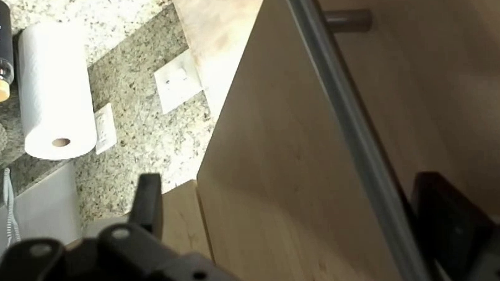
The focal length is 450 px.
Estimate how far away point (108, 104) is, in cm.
116.5
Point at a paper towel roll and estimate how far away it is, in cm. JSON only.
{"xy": [58, 119], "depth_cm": 97.0}
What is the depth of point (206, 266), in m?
0.09
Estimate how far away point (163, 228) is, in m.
0.56
